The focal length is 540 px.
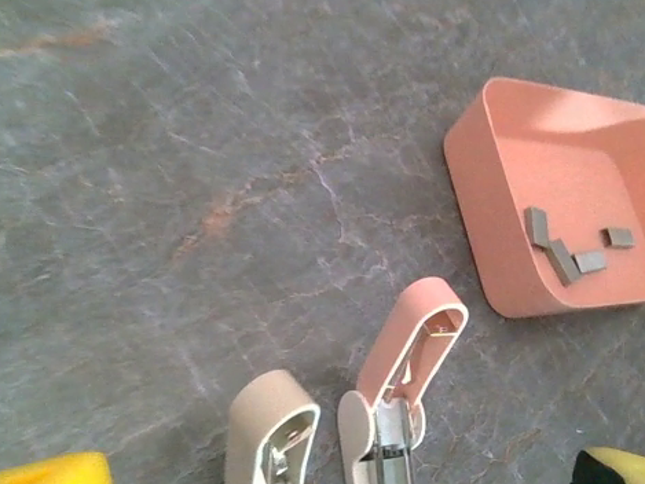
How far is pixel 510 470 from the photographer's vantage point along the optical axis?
0.253 meters

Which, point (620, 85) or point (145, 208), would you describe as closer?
point (145, 208)

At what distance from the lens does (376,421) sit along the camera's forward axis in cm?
20.8

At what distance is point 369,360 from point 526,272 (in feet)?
0.322

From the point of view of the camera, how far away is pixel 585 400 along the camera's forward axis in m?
0.293

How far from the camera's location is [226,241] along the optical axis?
235 mm

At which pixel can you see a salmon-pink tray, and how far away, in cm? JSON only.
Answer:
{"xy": [493, 180], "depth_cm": 27.5}

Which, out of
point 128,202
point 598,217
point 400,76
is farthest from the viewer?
point 598,217

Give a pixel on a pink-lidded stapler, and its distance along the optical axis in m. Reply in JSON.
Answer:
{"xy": [394, 407], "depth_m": 0.215}

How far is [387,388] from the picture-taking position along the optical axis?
0.209m

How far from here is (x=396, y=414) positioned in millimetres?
214

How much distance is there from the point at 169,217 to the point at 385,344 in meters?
0.104

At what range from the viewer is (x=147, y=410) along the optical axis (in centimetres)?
19.4

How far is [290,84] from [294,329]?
132 millimetres

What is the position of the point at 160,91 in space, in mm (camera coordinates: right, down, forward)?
(-73, -68, 251)

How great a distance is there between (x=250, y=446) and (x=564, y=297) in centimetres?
23.6

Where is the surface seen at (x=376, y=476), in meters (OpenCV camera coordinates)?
(0.021, 0.093, 0.208)

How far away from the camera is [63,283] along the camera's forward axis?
0.199 m

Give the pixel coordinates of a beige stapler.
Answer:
[270,469]

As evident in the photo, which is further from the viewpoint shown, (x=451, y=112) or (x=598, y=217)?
(x=598, y=217)

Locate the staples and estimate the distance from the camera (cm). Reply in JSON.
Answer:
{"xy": [564, 263], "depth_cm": 31.9}
